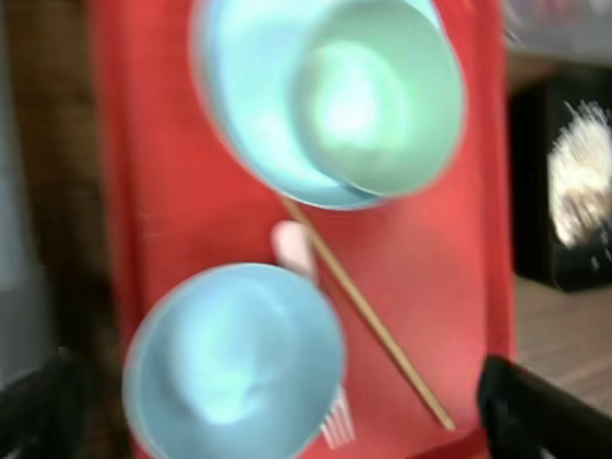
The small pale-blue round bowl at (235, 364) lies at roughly 10 inches from the camera.
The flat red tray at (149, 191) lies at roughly 10 inches from the camera.
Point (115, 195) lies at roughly 9 inches from the camera.
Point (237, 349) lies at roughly 10 inches from the camera.
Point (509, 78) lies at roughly 14 inches from the camera.
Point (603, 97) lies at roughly 16 inches from the camera.
